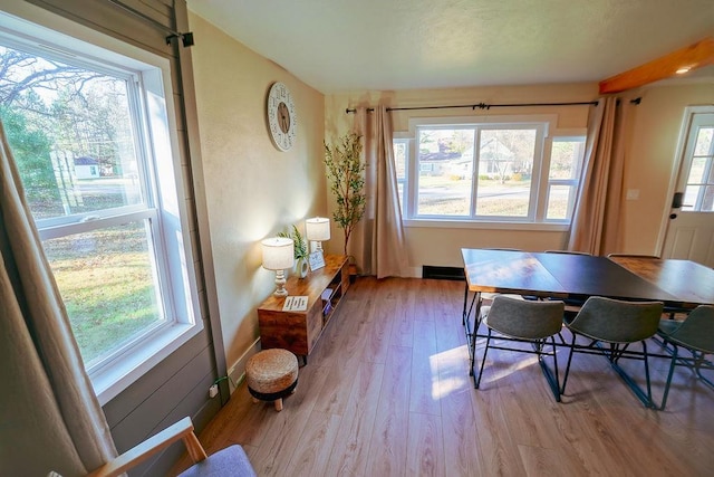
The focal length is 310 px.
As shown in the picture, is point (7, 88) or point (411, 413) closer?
point (7, 88)

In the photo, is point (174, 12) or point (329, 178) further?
point (329, 178)

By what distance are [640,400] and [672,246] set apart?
2560mm

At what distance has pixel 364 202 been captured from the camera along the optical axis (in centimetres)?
390

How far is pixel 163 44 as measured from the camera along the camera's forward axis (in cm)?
146

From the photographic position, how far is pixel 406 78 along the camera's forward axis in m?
3.12

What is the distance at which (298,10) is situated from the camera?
1.70m

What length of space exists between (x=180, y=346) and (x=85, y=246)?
673 mm

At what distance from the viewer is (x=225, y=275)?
79.0 inches

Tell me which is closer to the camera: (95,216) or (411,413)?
(95,216)

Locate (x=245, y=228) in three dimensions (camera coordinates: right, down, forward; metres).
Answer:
(-0.80, -0.07, 2.21)

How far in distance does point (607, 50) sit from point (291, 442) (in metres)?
3.50

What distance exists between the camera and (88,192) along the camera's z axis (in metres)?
1.29

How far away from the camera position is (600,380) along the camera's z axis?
2.18m

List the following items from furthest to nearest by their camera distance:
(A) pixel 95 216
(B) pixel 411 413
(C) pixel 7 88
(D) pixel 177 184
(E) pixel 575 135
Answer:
(E) pixel 575 135 > (B) pixel 411 413 > (D) pixel 177 184 > (A) pixel 95 216 > (C) pixel 7 88

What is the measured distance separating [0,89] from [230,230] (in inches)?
45.8

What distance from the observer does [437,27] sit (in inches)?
76.0

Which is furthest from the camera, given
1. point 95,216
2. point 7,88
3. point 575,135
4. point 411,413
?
point 575,135

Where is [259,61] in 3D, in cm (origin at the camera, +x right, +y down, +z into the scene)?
(-74, -134, 233)

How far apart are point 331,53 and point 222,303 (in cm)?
203

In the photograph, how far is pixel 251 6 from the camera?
1.64 m

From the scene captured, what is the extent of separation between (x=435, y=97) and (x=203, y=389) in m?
3.61

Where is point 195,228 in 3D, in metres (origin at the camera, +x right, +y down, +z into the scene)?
(-0.90, -0.06, 1.70)
